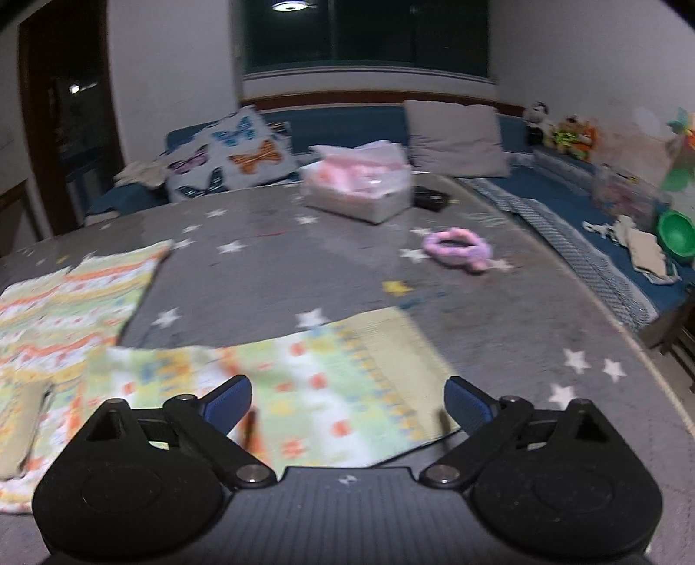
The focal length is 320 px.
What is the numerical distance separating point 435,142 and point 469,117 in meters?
0.275

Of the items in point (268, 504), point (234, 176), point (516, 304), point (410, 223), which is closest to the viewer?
point (268, 504)

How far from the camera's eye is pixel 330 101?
71.60 inches

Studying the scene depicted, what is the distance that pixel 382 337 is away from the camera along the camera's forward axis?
213 millimetres

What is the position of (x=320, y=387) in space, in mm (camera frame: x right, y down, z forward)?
(-16, 51, 184)

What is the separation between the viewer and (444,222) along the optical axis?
1.218 ft

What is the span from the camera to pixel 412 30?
6.181ft

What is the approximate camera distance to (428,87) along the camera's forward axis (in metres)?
2.045

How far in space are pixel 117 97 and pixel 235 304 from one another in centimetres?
208.2

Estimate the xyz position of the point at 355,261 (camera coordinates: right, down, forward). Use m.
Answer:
(0.007, -0.037, 0.304)

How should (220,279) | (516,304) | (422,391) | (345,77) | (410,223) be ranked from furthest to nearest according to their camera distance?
(345,77) > (410,223) > (220,279) > (516,304) > (422,391)

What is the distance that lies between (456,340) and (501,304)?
0.210ft

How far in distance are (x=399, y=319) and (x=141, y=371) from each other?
0.184 meters

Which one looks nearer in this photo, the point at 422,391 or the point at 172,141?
the point at 422,391

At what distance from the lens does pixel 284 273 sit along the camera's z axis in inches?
11.49

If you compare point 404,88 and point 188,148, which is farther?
point 404,88

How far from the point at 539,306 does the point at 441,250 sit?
0.350 feet

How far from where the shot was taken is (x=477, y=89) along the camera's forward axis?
6.859ft

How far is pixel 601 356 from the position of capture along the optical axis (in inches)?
7.62

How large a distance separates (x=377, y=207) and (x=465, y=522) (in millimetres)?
341

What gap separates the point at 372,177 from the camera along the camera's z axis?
0.349 meters

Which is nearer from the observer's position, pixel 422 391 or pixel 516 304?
pixel 422 391

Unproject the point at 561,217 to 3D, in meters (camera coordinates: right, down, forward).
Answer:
(0.928, -0.360, 1.147)
